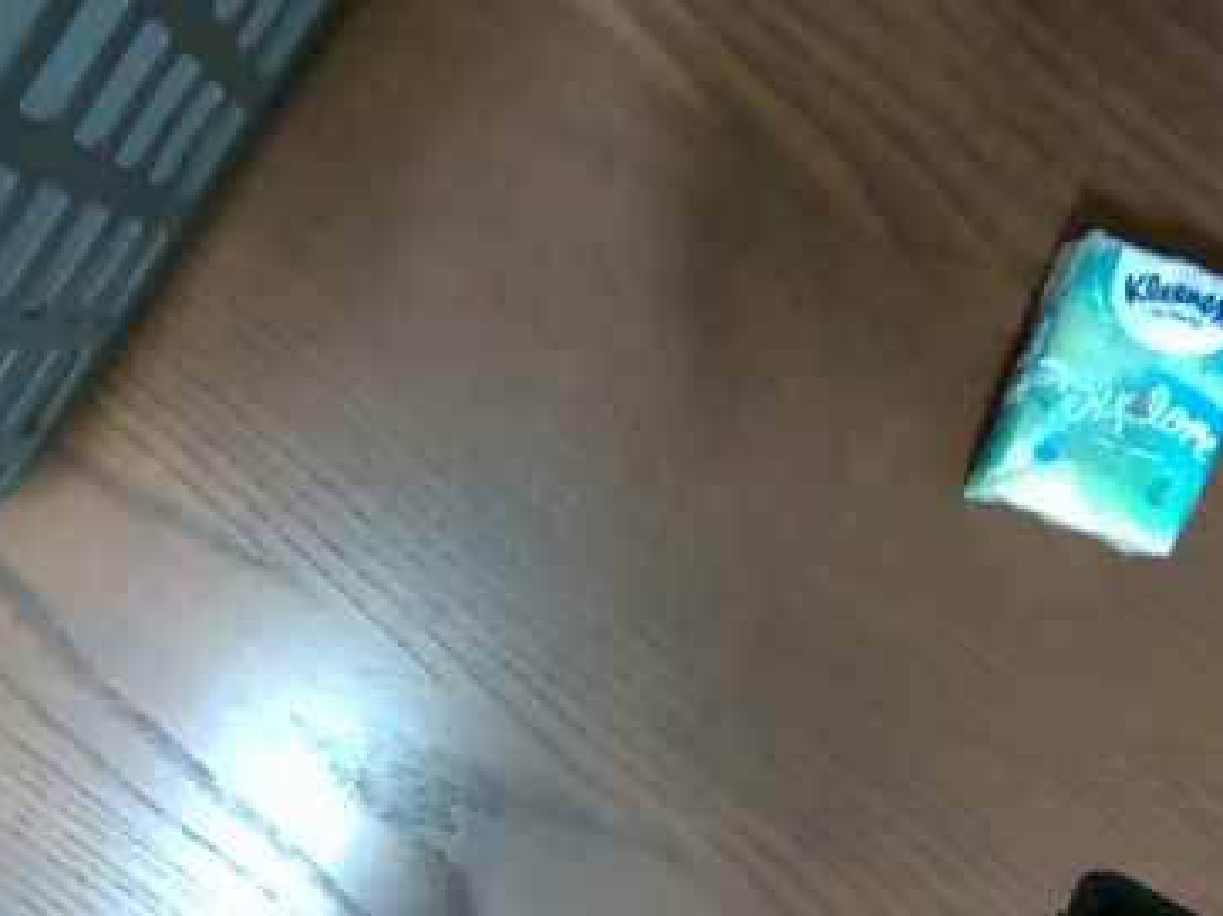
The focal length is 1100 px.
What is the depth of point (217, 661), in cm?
33.7
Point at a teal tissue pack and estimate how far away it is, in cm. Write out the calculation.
Position in the image: (1153, 328)
Edges: (1072, 526), (1177, 260)
Size in the image = sqrt((1177 - 1072)^2 + (526 - 260)^2) = 286 px
True size: about 7.3 cm
Distance from the camera = focal length * true size / size in the image = 1100 * 7.3 / 286 = 28.1 cm
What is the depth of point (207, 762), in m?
0.341
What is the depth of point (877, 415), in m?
0.317
